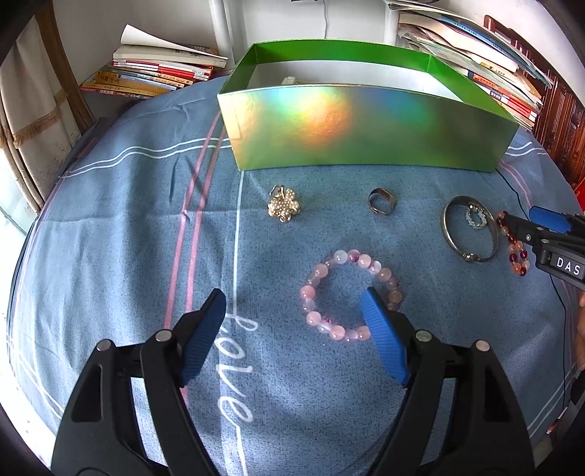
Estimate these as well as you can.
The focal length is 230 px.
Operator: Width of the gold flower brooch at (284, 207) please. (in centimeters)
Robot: Approx. 2.2cm.
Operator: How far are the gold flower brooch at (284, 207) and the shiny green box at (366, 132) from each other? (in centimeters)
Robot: Approx. 8.3cm.
